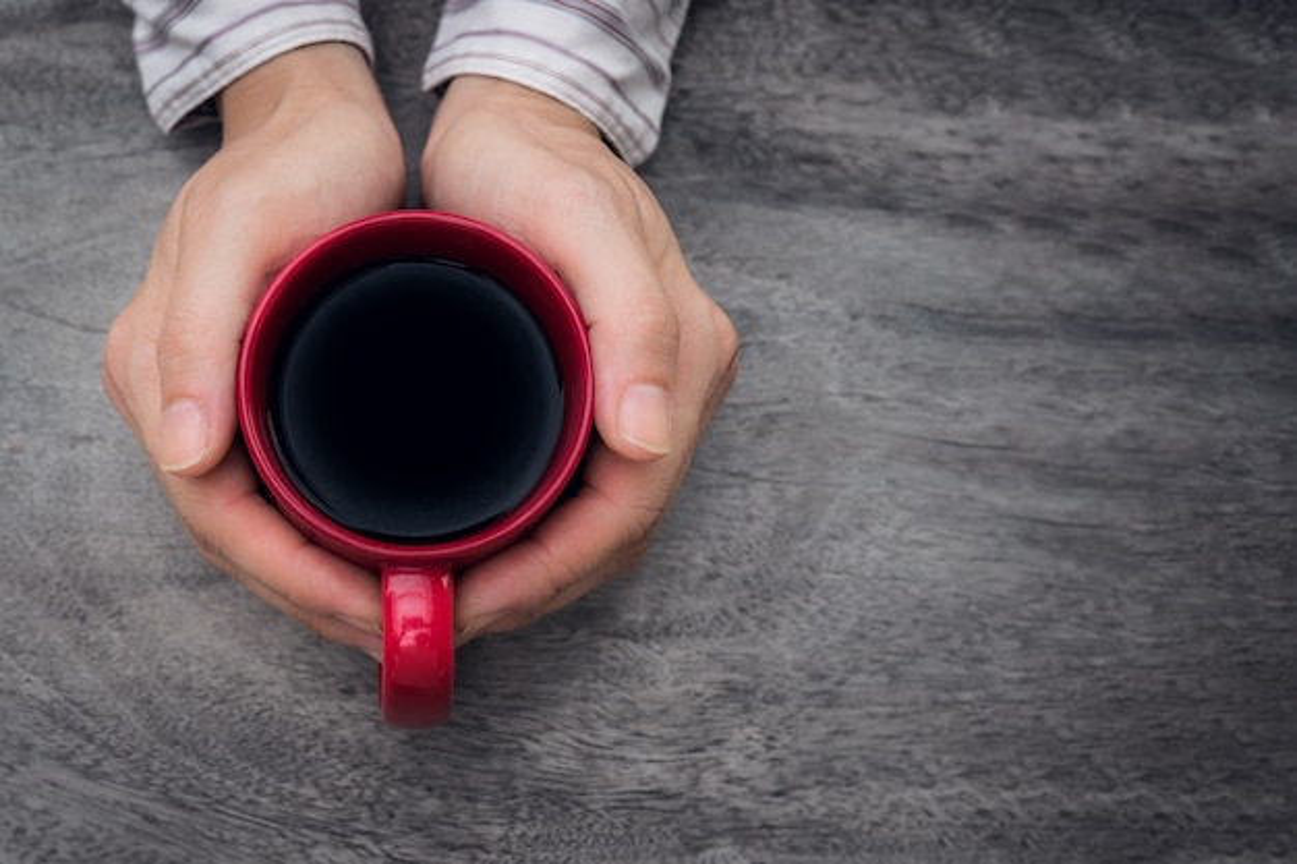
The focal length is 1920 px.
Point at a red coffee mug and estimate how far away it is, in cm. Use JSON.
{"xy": [415, 417], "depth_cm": 49.7}
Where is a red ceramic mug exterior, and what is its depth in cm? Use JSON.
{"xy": [415, 562], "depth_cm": 43.8}
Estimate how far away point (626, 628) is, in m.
0.555
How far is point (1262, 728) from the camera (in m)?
0.572
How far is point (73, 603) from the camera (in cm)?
54.3
